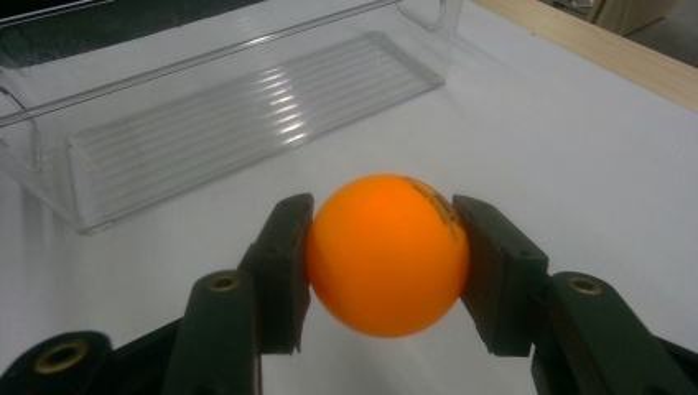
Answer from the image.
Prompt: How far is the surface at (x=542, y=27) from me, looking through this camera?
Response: 34.9 cm.

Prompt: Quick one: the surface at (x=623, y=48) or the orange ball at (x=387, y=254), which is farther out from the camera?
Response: The surface at (x=623, y=48).

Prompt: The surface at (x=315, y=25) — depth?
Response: 17.5 cm.

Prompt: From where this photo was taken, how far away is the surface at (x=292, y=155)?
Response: 22.2 cm.

